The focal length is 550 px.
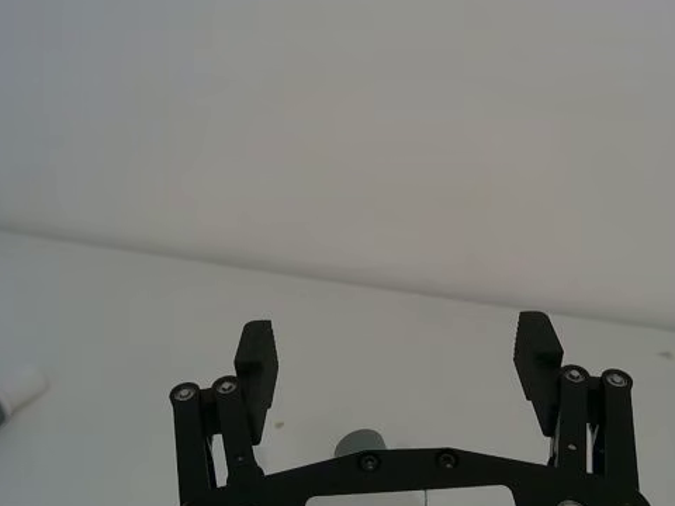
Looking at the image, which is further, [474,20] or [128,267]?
[128,267]

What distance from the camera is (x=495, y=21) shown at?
1.222 feet

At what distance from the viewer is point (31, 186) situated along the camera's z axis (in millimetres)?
527

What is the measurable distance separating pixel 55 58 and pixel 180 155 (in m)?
0.120

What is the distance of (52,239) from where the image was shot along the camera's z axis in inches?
21.02

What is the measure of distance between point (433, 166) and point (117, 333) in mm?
270

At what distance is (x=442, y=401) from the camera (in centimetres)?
35.9

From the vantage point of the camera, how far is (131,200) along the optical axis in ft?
1.678

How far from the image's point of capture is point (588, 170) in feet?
1.324

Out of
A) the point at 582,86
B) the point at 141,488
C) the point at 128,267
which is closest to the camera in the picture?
the point at 141,488

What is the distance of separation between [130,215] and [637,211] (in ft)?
1.420

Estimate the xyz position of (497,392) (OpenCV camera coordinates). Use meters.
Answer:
(0.108, 0.095, 0.364)

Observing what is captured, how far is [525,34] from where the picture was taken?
37.2 cm

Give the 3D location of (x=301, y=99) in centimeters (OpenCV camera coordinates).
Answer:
(-2.7, -11.8, 43.2)

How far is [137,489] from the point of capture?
301 mm

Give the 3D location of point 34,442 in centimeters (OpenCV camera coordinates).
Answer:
(-17.7, 11.1, 33.0)

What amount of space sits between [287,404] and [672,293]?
1.056ft

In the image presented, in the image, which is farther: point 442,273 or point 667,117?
point 442,273

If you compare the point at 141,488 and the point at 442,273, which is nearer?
the point at 141,488

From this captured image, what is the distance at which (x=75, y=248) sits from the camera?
0.522 m

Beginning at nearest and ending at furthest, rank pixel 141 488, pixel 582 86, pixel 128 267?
pixel 141 488
pixel 582 86
pixel 128 267

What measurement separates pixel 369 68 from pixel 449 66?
0.058 meters

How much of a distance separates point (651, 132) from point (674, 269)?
0.380 feet
